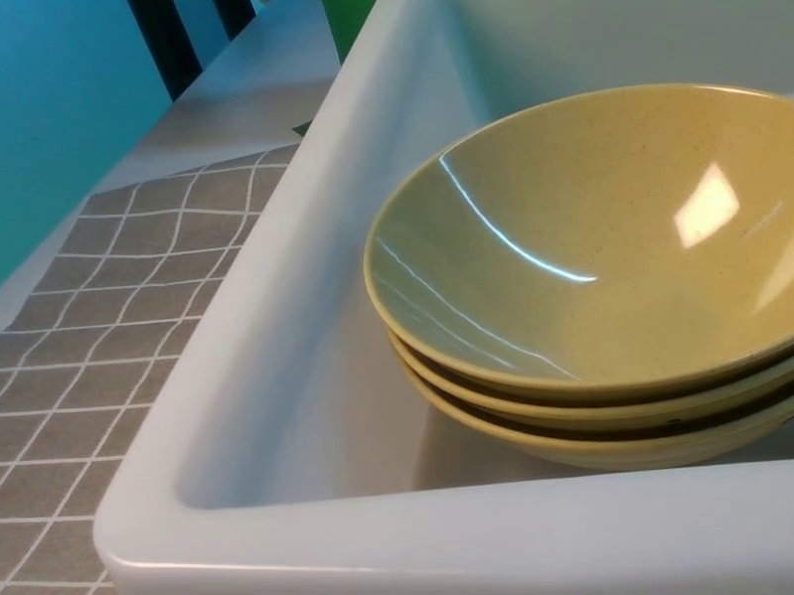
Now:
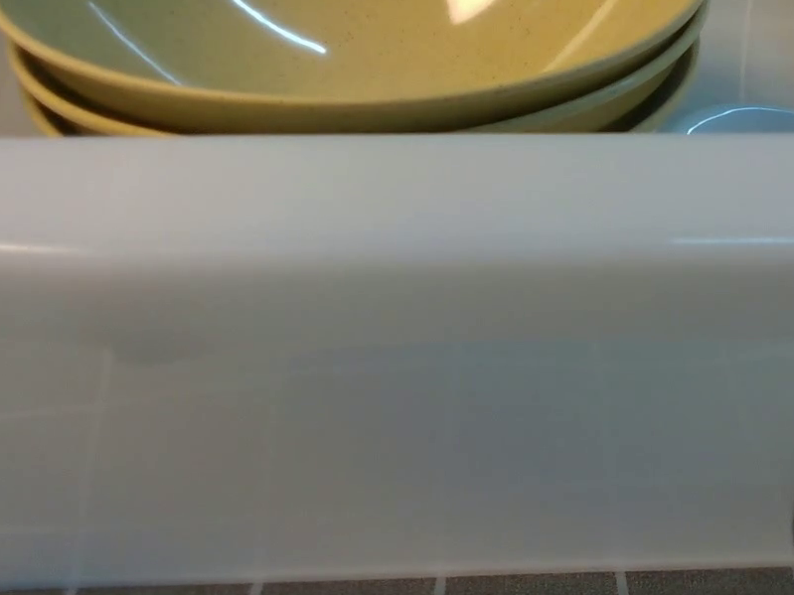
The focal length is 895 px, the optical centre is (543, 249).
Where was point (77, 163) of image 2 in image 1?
[524, 508]
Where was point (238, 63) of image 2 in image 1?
[519, 285]
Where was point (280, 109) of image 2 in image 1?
[592, 389]
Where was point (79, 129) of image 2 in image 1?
[448, 394]
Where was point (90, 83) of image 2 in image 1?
[461, 373]
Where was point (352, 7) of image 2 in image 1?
[596, 221]
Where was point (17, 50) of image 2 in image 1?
[401, 340]
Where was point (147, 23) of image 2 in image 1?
[458, 272]
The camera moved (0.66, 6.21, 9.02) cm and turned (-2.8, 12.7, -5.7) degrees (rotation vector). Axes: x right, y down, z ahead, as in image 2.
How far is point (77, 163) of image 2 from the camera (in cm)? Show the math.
Same point in image 1: (524, 508)
Lens distortion: small
With the camera's turn undone = (524, 508) rotated by (2.8, -12.7, 5.7) degrees = (299, 456)
Disparity in y = 456 - 163 = 293 px
Pixels from centre = 456 - 249 = 207 px
Depth = (focal length * move down - pixels from centre * move ahead) / disparity = (895 * 6.21 - 207 * 9.02) / 293 = (5557.95 - 1867.14) / 293 = 3690.81 / 293 = 12.6 cm
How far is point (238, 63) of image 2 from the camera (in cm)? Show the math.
Same point in image 1: (519, 285)
Lens distortion: small
With the camera's turn undone = (519, 285) rotated by (2.8, -12.7, 5.7) degrees = (315, 229)
Disparity in y = 229 - 63 = 166 px
Pixels from centre = 229 - 249 = -20 px
Depth = (focal length * move down - pixels from centre * move ahead) / disparity = (895 * 6.21 - (-20) * 9.02) / 166 = (5557.95 - (-180.4)) / 166 = 5738.35 / 166 = 34.6 cm
